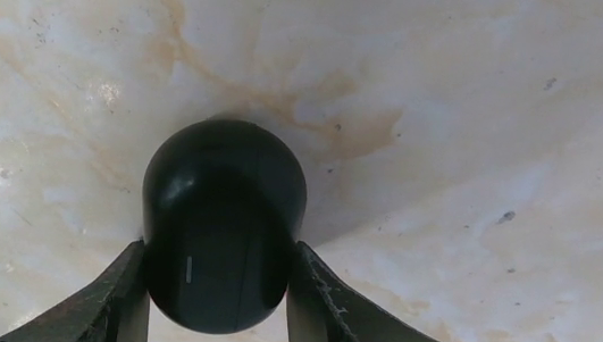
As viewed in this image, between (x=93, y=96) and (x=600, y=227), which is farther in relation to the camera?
(x=600, y=227)

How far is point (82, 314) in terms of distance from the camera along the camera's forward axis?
0.084 metres

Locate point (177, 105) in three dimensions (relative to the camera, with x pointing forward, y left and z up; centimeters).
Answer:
(11.8, 3.0, 1.6)

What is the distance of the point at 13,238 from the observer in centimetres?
13.6

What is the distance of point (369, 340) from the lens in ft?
0.257

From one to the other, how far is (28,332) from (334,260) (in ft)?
0.329

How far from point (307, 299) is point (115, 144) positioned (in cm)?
6.2

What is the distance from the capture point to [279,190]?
0.384 ft

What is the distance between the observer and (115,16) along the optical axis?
10.3cm

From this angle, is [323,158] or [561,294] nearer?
[323,158]

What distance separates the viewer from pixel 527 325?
193 mm

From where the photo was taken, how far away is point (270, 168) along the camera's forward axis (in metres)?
0.115

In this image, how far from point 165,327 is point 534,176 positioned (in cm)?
12.8

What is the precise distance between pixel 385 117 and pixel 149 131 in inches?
2.36

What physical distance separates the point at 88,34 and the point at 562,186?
0.135m

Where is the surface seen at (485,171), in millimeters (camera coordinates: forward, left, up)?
(144, -50, 0)

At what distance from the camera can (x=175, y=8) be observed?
104mm

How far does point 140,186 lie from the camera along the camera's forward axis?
0.131 metres

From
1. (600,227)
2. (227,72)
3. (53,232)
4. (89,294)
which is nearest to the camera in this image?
(89,294)

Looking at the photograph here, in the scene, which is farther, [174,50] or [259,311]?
[259,311]

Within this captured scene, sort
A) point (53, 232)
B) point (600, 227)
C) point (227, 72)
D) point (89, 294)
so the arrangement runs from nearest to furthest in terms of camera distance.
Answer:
point (89, 294) < point (227, 72) < point (53, 232) < point (600, 227)

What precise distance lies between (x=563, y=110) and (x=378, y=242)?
0.061m

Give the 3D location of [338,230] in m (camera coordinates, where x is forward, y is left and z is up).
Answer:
(0.151, -0.011, -0.018)
